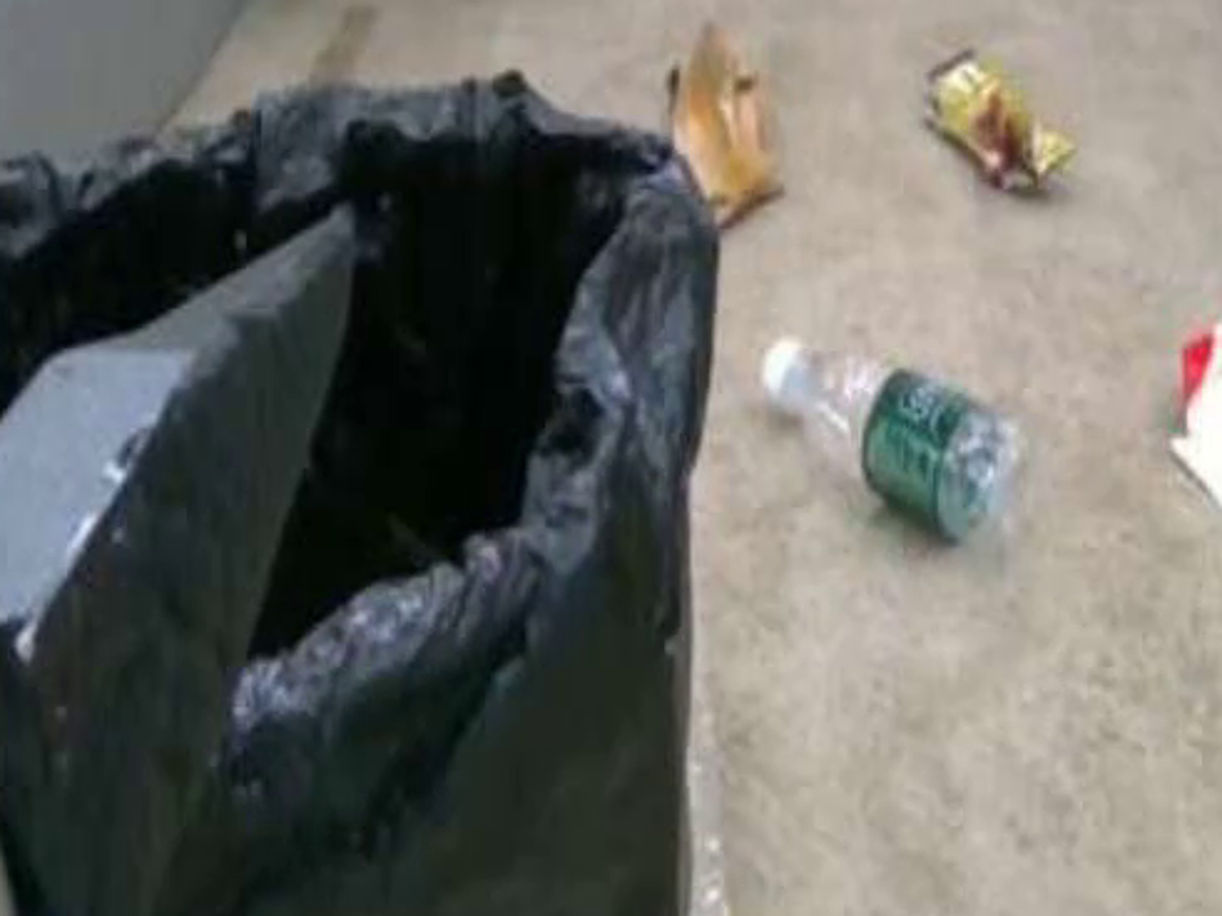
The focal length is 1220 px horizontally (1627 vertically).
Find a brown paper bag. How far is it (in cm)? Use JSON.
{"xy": [725, 125], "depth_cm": 98.9}
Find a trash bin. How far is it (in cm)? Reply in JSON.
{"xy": [501, 738], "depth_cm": 26.4}
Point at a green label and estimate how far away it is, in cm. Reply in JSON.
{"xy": [902, 436], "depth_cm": 68.2}
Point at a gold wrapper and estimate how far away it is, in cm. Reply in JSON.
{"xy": [996, 120], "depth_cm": 103.4}
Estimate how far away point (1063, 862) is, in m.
0.54
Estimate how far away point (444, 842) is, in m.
0.27
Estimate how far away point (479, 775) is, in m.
0.26
